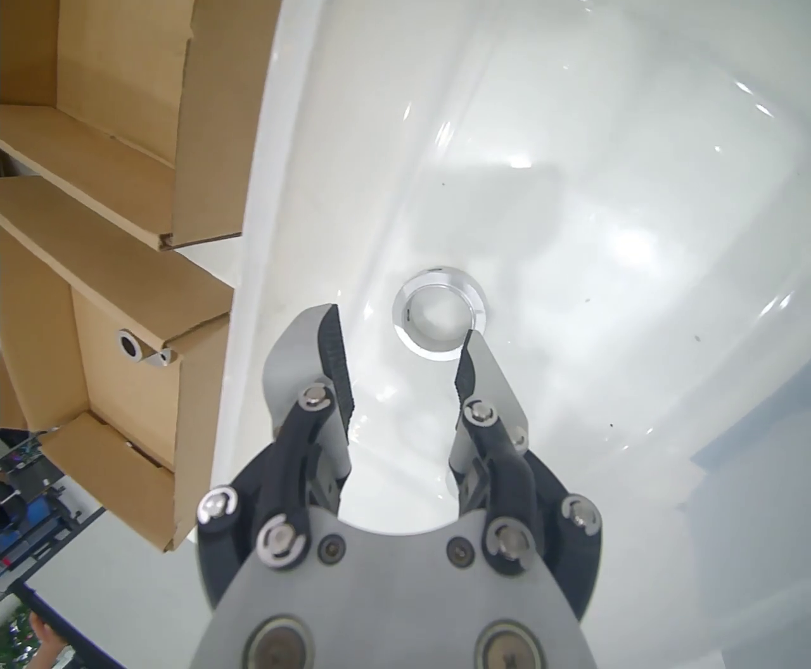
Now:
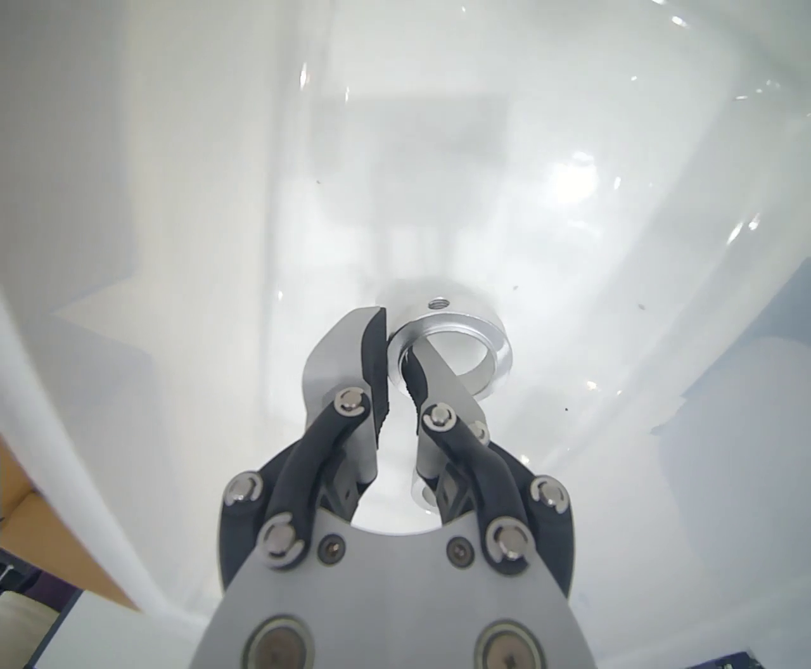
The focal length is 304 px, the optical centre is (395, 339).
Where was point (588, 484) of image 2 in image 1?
[614, 513]
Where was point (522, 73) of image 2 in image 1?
[623, 124]
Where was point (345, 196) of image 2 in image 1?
[454, 198]
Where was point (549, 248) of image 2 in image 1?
[620, 270]
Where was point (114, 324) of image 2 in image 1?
[225, 272]
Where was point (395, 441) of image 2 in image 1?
[437, 427]
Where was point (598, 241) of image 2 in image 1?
[665, 271]
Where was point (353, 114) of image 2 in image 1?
[478, 134]
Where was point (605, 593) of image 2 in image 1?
[603, 649]
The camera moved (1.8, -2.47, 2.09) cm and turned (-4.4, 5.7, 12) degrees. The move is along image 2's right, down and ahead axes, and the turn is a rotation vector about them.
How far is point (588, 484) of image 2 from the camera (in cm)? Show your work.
Match in image 1: (614, 513)
Lens distortion: too large to triangulate
Estimated depth ≈ 18.7 cm
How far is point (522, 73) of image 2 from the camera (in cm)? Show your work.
Match in image 1: (623, 124)
Lens distortion: too large to triangulate
Estimated depth ≈ 9.0 cm
